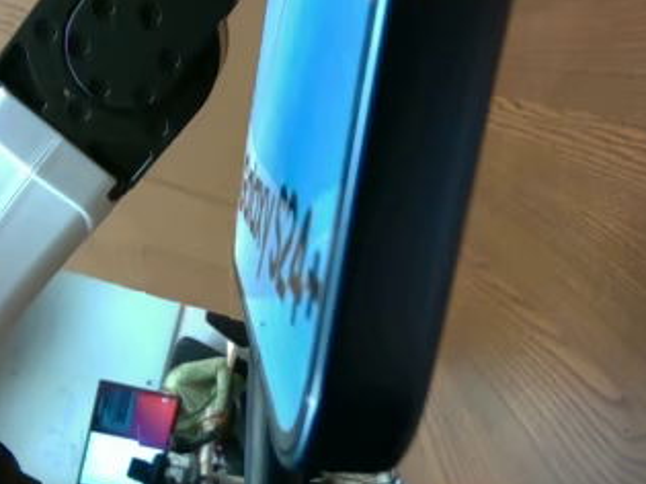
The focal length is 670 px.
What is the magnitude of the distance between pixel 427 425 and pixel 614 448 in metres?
0.29

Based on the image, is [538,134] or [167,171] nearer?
[538,134]

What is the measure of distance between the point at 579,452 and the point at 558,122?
30.6 centimetres

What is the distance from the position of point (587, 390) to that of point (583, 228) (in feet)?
0.44

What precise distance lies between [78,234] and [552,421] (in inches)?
15.51

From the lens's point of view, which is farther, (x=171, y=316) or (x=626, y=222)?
(x=171, y=316)

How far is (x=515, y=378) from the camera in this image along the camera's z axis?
0.57m

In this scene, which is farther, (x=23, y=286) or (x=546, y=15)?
(x=546, y=15)

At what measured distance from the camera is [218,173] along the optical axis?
33.03 inches

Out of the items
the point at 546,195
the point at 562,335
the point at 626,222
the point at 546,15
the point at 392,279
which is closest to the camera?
the point at 392,279

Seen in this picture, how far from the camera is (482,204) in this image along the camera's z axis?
2.429 ft

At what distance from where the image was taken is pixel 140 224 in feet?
2.77

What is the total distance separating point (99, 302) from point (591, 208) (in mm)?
3299

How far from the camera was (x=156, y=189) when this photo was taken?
836mm

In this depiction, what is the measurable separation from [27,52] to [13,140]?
3.0 cm

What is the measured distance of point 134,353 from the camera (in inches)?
138.77

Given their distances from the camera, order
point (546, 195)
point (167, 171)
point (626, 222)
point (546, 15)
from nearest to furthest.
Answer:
1. point (626, 222)
2. point (546, 195)
3. point (546, 15)
4. point (167, 171)

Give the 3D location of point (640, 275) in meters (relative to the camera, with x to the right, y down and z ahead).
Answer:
(0.213, 0.023, 0.457)

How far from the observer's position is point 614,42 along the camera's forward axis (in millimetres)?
579

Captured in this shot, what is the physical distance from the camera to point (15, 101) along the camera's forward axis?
0.713ft

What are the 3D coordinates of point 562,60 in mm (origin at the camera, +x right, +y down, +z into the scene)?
(228, -173, 659)

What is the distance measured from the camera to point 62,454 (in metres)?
3.51

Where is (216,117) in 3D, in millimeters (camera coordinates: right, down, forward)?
(-132, -152, 825)
